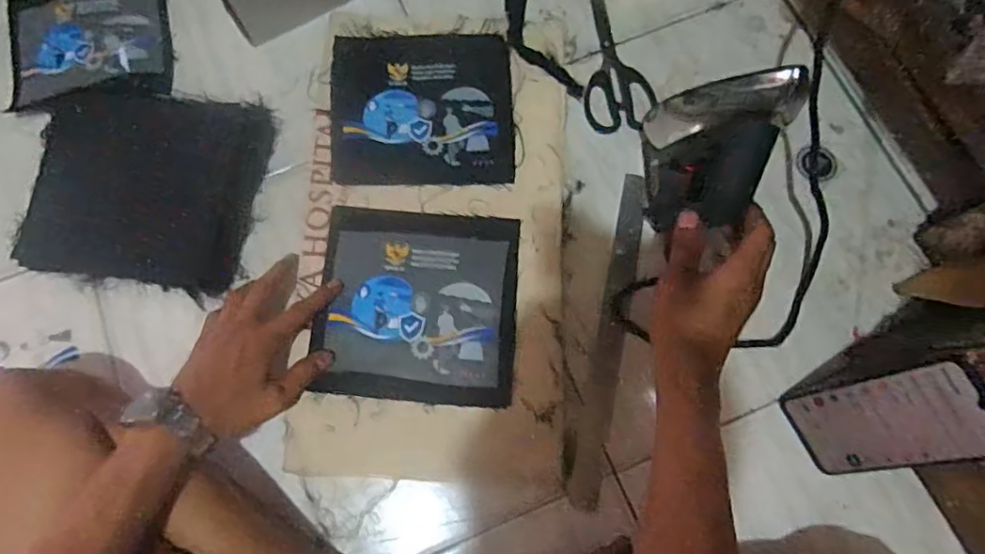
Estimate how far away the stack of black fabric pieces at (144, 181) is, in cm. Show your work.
Endpoints: (37, 171), (253, 207)
True size ≈ 21.6 cm
Size in the image = √((253 − 37)² + (207 − 171)²) = 219 px
Focal length ≈ 580 px
Depth = focal length × true size ÷ size in the image = 580 × 21.6 ÷ 219 = 57.2 cm
